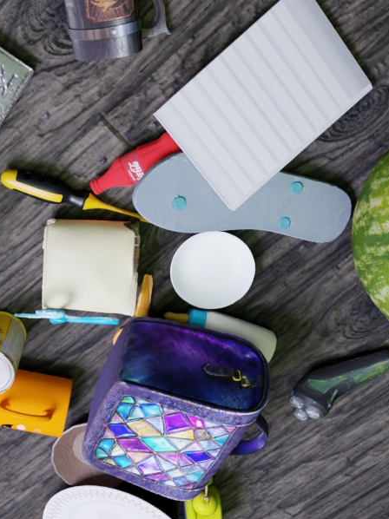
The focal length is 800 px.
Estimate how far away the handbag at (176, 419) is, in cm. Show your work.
Edge pixels: (86, 425), (266, 425)
True size ~ 22.5 cm
Size in the image = 266 - 86 = 180 px
Depth = focal length * true size / size in the image = 800 * 22.5 / 180 = 100.0 cm
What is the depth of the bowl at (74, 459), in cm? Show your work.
Edge pixels: (74, 425), (114, 487)
True size ~ 10.4 cm
Size in the image = sqrt((114 - 74)**2 + (487 - 425)**2) = 74 px
Depth = focal length * true size / size in the image = 800 * 10.4 / 74 = 112.4 cm
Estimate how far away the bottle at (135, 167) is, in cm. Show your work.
Edge pixels: (93, 194), (172, 137)
True size ~ 11.2 cm
Size in the image = sqrt((172 - 93)**2 + (194 - 137)**2) = 97 px
Depth = focal length * true size / size in the image = 800 * 11.2 / 97 = 92.4 cm
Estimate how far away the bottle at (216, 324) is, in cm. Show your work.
Edge pixels: (165, 312), (272, 357)
True size ~ 14.8 cm
Size in the image = sqrt((272 - 165)**2 + (357 - 312)**2) = 116 px
Depth = focal length * true size / size in the image = 800 * 14.8 / 116 = 102.1 cm
